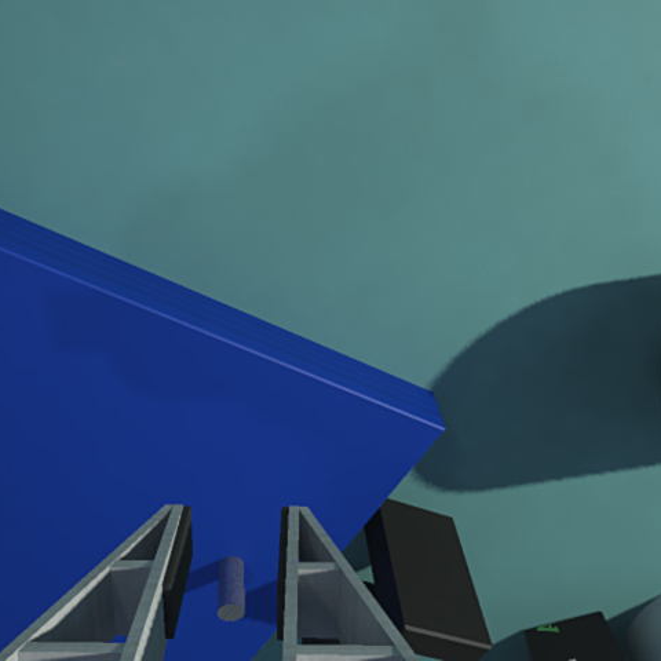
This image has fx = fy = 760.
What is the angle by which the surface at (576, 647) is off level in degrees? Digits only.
90
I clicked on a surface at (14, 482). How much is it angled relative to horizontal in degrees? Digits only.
0
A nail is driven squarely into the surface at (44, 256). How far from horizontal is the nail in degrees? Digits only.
1
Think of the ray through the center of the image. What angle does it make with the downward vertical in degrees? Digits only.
35
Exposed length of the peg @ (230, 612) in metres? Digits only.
0.018
